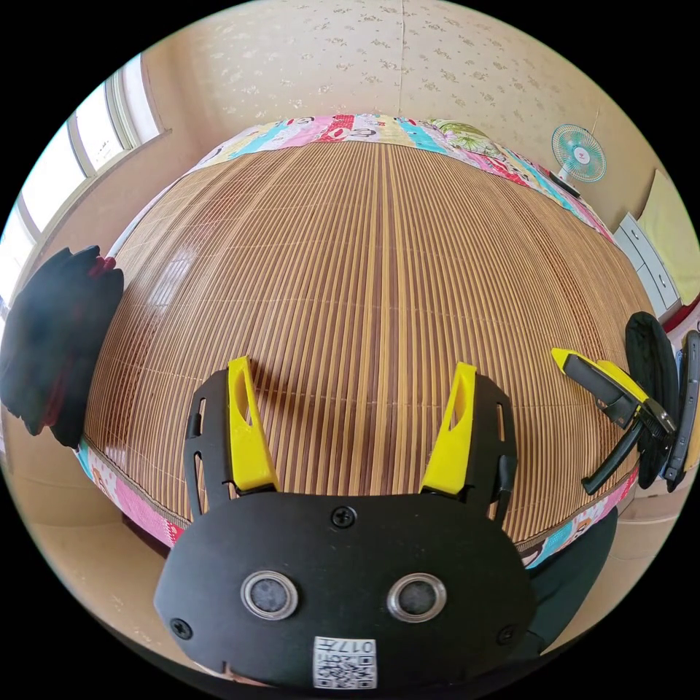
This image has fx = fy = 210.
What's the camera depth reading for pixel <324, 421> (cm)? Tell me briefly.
Estimated at 14.6 cm.
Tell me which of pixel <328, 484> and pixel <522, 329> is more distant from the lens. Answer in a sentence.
I'd go with pixel <522, 329>.
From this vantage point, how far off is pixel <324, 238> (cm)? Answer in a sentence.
The depth is 21.8 cm.
